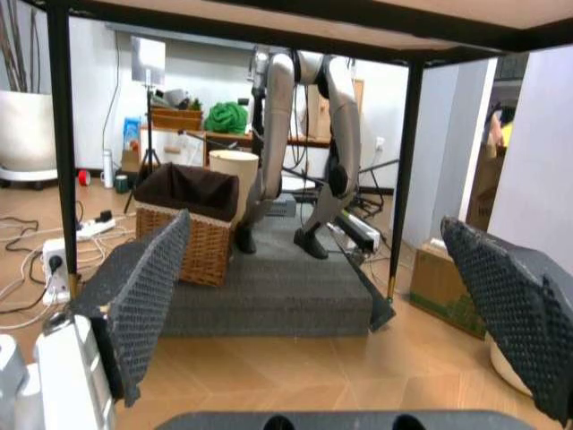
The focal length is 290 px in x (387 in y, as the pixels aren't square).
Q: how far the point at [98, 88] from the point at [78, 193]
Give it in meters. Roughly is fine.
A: 0.70 meters
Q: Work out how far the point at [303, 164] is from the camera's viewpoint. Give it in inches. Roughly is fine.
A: I'd say 106 inches.
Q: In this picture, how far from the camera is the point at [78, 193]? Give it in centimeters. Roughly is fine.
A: I'd say 208 centimeters.
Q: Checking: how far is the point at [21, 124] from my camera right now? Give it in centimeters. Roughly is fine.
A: Looks like 190 centimeters.
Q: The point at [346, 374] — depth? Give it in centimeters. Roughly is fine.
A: 90 centimeters or so.
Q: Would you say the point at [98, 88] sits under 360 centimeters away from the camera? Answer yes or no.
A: Yes
